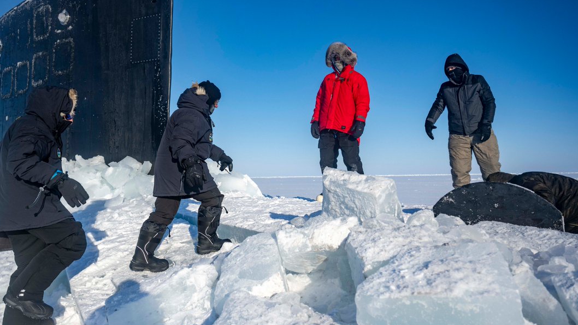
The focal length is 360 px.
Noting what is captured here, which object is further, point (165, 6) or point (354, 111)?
point (165, 6)

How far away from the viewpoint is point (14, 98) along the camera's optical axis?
6.30m

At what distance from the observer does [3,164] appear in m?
1.91

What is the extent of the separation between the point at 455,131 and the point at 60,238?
155 inches

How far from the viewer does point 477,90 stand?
4.04 meters

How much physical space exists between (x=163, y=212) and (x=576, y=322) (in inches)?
90.8

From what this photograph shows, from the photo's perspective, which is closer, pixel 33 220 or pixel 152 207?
pixel 33 220

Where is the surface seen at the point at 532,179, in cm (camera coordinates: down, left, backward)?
(14, -200, -304)

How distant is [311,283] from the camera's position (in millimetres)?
1966

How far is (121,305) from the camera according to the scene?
1836mm

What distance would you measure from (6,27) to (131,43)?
3.62 m

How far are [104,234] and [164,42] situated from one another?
9.83 ft

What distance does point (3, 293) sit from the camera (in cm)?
239

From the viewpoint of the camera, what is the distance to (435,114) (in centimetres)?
430

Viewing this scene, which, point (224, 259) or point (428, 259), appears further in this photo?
point (224, 259)

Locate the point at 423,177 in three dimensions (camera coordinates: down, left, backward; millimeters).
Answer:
(1050, -9570, -26032)

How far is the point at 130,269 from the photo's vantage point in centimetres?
251

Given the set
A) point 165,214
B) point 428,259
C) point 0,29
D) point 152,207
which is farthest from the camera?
point 0,29

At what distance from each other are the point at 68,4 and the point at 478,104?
6.42 meters

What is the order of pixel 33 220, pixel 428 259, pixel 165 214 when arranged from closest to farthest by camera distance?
pixel 428 259 < pixel 33 220 < pixel 165 214

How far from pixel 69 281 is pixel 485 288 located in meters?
2.49

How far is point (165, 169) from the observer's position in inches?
101

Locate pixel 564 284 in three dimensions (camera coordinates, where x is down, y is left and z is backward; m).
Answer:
(0.46, -1.04, -1.41)
